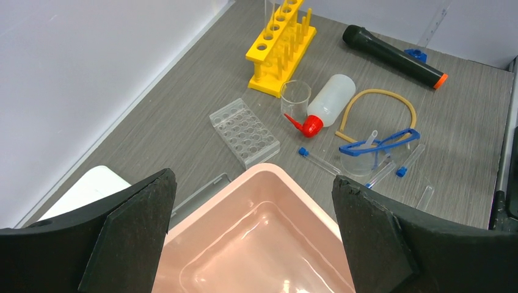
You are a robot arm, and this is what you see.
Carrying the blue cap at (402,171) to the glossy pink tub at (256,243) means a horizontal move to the left in the frame.
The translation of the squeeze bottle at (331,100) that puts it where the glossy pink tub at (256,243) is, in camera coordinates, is 14.5 centimetres to the left, 24.8 centimetres down and 7.5 centimetres back.
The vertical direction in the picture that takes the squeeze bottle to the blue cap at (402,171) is down.
